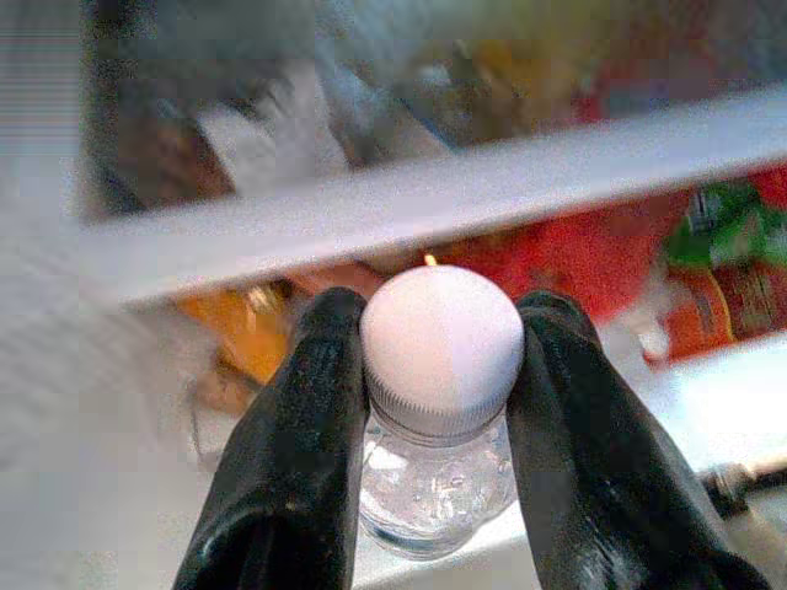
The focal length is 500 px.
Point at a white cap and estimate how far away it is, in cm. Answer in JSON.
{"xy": [440, 328], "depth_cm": 8.3}
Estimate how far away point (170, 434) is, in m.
0.318
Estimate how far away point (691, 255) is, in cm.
37.2
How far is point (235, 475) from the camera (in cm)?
6.1
